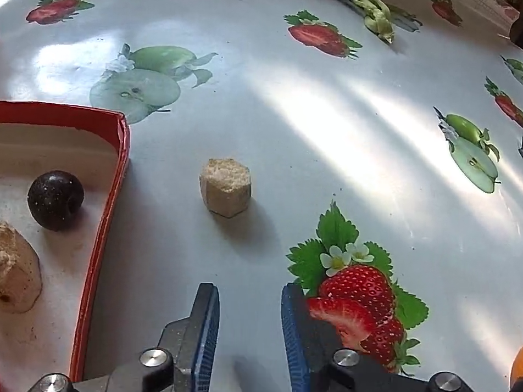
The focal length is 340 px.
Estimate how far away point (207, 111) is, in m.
0.205
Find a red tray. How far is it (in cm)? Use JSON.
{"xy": [101, 225], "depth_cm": 12.0}
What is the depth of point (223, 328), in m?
0.137
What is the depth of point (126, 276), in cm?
14.1
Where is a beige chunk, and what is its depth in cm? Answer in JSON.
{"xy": [226, 186], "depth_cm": 15.4}
